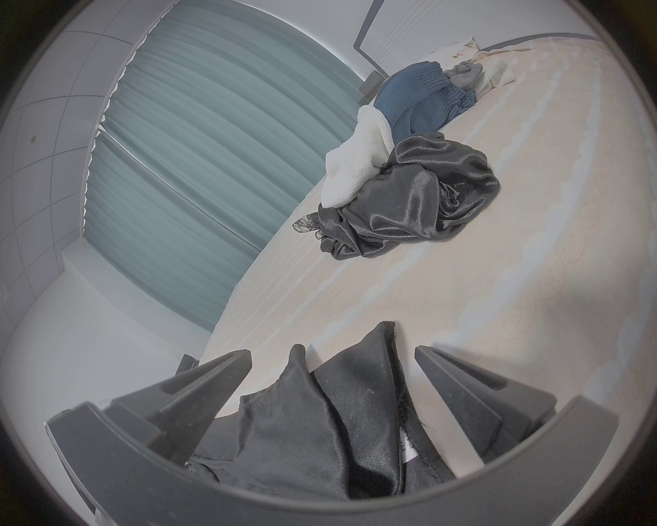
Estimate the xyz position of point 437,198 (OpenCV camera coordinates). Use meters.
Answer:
(0.089, -0.053, 0.127)

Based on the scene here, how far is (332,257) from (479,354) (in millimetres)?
226

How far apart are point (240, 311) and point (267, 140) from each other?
1.293 metres

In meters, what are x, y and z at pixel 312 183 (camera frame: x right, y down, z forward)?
(-0.132, -0.670, 1.405)

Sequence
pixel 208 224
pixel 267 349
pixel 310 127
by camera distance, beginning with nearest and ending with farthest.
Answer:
pixel 267 349, pixel 310 127, pixel 208 224

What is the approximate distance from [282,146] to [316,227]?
4.377ft

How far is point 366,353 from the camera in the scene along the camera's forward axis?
11.1 cm

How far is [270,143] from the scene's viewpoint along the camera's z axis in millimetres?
1207

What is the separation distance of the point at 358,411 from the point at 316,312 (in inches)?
5.39

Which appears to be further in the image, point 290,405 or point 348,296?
point 348,296

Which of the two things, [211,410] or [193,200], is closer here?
[211,410]

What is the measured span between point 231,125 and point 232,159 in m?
0.279

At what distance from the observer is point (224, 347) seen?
0.538 meters

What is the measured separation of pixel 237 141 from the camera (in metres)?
1.150

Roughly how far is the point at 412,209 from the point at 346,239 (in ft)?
0.306

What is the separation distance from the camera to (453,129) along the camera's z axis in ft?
0.659

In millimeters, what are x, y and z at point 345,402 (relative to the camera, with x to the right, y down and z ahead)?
(12, 97, 104)

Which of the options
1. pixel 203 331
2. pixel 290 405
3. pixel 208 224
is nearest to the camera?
pixel 290 405

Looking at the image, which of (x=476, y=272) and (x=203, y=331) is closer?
(x=476, y=272)

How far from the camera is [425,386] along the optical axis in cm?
8.2

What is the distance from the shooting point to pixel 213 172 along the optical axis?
1231 mm

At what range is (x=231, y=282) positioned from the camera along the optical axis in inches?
69.58

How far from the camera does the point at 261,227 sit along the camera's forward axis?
1.538 metres
